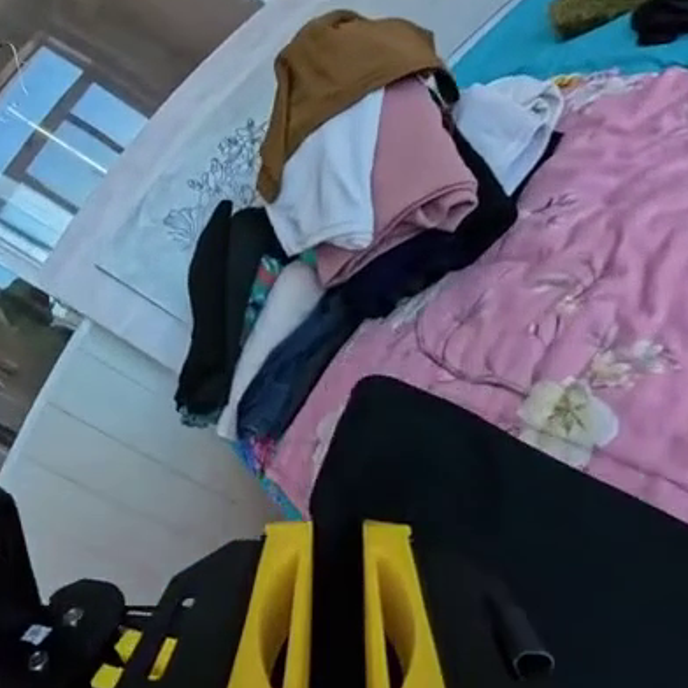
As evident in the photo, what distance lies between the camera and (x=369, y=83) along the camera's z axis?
691 millimetres

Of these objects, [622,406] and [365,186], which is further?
[365,186]

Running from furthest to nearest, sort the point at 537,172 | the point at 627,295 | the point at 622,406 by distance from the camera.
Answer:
the point at 537,172
the point at 627,295
the point at 622,406

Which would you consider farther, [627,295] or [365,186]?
[365,186]

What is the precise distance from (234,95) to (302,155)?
72.5 centimetres

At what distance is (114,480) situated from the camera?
58.84 inches

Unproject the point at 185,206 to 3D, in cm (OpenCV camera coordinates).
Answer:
(-40.0, -37.6, 127.4)

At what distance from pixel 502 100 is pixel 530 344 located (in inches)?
17.63

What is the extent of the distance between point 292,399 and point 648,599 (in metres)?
0.688

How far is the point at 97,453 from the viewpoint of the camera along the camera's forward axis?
1459 mm

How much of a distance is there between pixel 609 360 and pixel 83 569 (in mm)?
1776

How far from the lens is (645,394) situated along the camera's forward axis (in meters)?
0.395

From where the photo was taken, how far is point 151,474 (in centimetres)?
153.0

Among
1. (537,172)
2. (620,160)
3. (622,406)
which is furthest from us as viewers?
(537,172)

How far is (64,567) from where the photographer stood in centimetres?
147.9

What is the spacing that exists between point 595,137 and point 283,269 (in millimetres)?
566

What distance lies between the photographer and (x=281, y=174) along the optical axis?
0.794 meters

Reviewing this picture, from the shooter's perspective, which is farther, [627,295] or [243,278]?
[243,278]

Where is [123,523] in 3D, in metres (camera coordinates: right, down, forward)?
(-0.774, 0.582, 1.532)

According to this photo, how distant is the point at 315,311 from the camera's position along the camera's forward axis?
89.5cm

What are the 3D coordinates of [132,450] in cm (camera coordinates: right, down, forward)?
(-68.6, 31.0, 149.4)

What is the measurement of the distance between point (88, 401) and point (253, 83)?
3.415ft

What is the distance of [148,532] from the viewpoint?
1563mm
